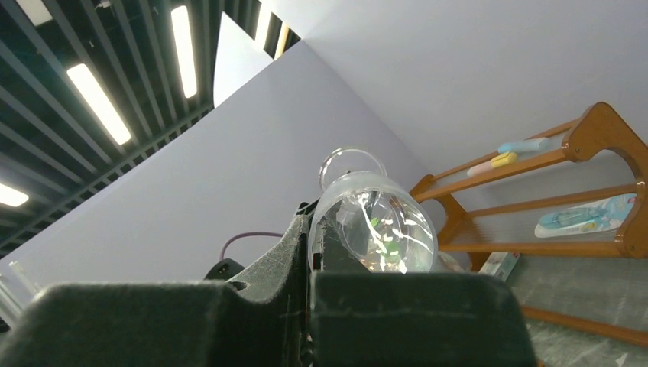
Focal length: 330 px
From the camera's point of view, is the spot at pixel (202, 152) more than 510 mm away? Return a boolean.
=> True
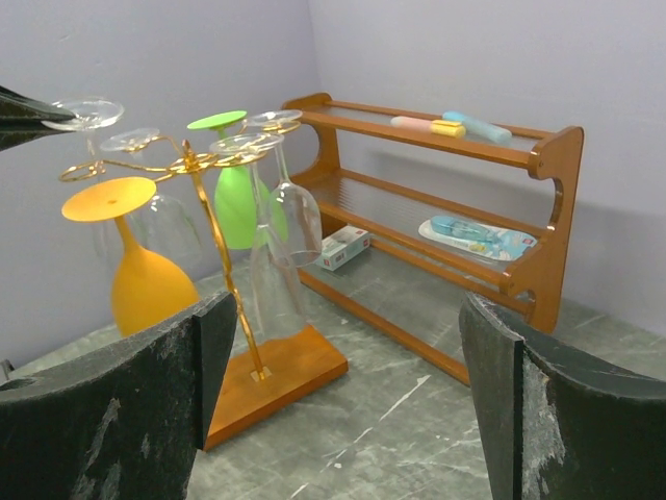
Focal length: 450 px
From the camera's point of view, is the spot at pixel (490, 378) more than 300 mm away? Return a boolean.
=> False
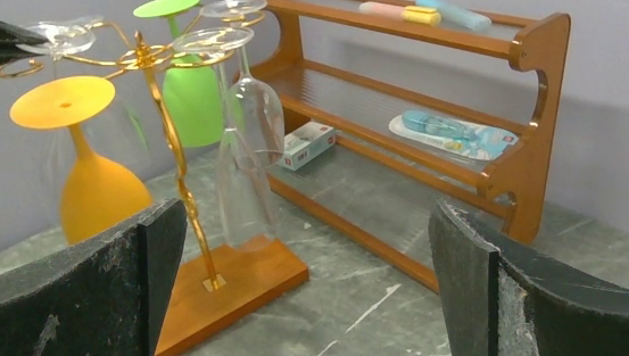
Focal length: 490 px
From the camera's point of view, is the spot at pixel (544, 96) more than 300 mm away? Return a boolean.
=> True
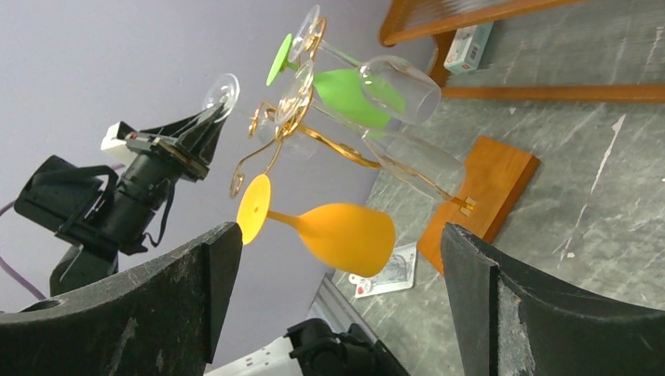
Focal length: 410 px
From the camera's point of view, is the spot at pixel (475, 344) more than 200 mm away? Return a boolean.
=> False
